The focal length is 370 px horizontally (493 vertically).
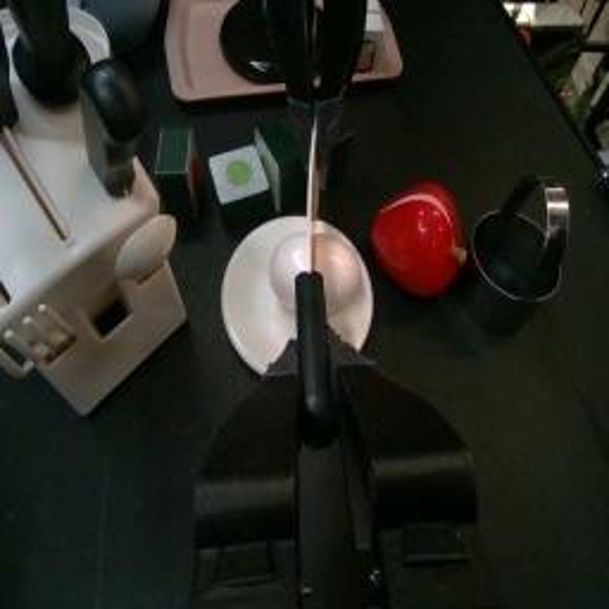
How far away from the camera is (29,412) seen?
0.751ft

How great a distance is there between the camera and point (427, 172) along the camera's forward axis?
0.340m

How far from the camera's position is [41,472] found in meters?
0.216

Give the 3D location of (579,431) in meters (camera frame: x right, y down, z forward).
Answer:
(0.187, 0.064, 0.252)

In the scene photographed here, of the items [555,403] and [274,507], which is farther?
[555,403]

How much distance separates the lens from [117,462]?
221 mm

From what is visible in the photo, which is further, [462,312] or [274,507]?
[462,312]

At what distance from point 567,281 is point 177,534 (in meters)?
0.323

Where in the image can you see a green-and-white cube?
(239, 177)

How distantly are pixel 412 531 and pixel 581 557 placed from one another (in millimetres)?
221

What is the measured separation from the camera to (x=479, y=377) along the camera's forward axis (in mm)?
262

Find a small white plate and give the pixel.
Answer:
[248, 312]

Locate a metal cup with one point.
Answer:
(519, 246)

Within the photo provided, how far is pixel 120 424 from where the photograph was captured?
229 mm

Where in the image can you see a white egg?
(336, 258)

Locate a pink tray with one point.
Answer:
[198,60]

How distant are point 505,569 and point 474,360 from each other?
101mm

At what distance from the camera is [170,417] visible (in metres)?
0.232

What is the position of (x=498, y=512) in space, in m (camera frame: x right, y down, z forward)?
(0.118, 0.095, 0.227)

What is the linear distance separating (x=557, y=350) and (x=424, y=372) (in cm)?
10.7

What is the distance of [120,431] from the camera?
0.745ft

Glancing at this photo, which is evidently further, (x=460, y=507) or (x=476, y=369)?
(x=476, y=369)

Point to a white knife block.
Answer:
(72,227)
